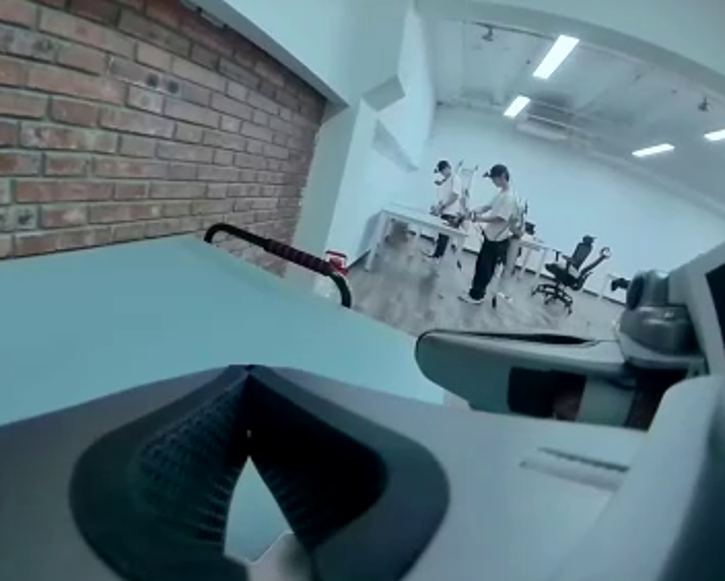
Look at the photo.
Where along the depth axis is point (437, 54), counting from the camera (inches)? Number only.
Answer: 151.1
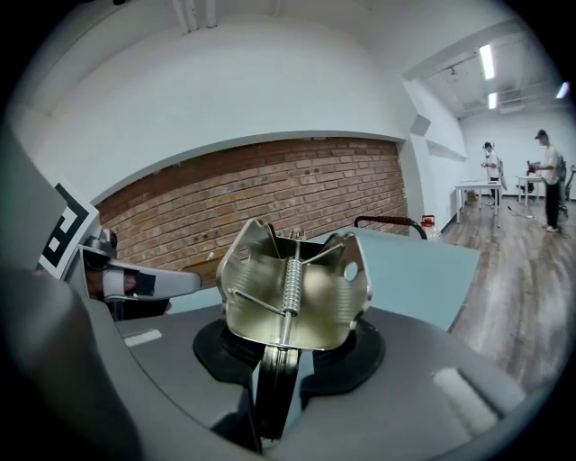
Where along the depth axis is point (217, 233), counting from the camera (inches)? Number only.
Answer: 27.9
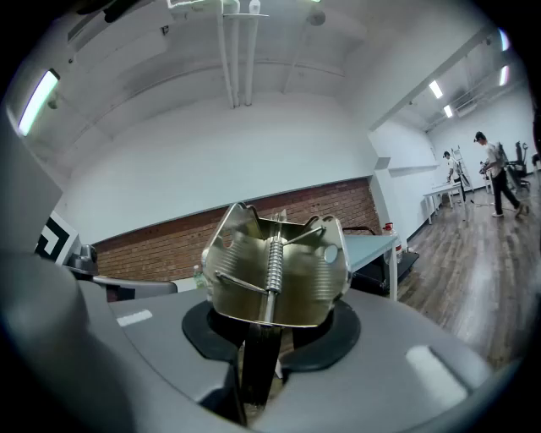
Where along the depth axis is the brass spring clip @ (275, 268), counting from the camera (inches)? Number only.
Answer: 3.8
